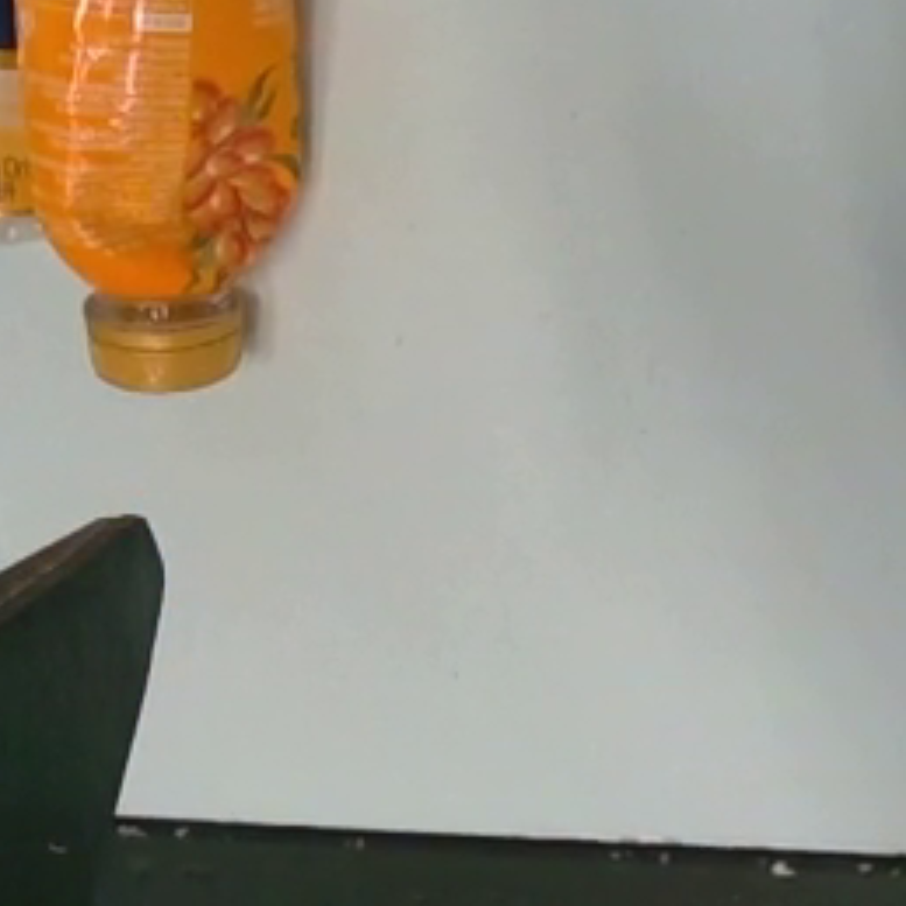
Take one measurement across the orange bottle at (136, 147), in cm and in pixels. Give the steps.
Physical size ≈ 6.3 cm
Endpoints: (34, 155), (302, 136)
Size in pixels = √((302 - 34)² + (155 - 136)²) = 269 px
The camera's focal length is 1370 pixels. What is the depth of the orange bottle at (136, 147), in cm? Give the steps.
Distance = focal length · physical size / size in pixels = 1370 · 6.3 / 269 = 32.1 cm
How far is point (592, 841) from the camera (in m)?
0.347
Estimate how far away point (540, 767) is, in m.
0.352
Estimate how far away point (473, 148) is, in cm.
32.5
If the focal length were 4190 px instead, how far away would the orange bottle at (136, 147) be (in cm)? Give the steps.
Distance = focal length · physical size / size in pixels = 4190 · 6.3 / 269 = 98.1 cm
